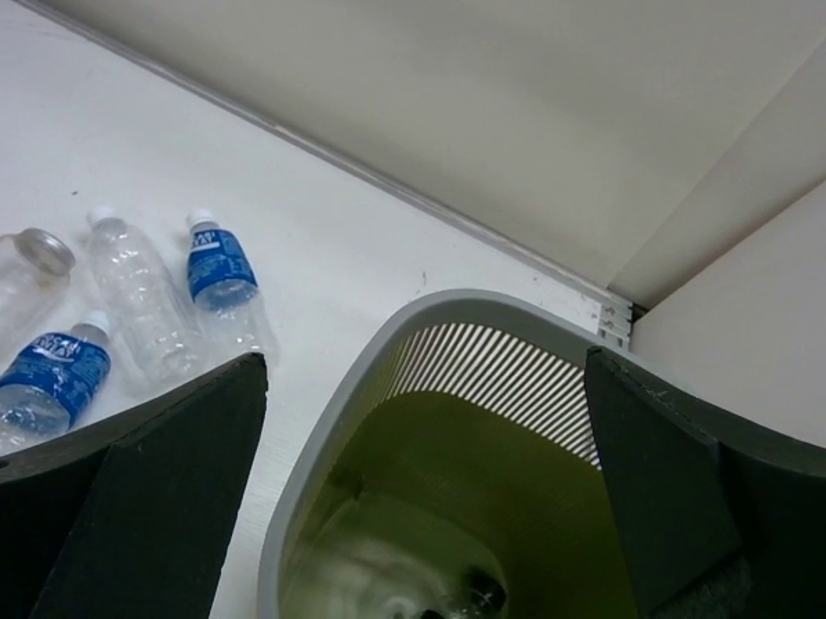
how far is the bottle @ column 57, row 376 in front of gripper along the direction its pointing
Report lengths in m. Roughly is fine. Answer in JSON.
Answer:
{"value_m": 0.15}
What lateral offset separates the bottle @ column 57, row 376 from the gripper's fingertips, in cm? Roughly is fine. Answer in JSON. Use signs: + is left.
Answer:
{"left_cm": 31}
